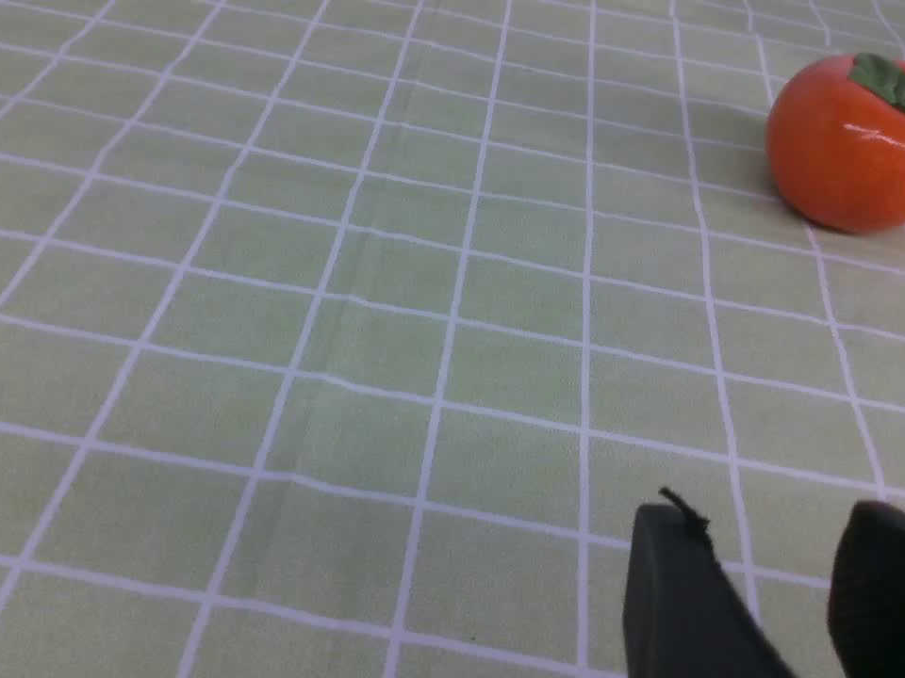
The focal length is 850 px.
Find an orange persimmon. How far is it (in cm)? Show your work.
Position in the image: (873, 141)
Opposite edges: (852, 234), (894, 60)
Apparent size = √((894 - 852)² + (234 - 60)²) = 179 px
Real size ≈ 7.4 cm
Distance = focal length × real size / apparent size = 850 × 7.4 / 179 = 35.1 cm
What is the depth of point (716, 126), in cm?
41.2
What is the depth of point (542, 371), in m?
0.274
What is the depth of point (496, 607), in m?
0.213
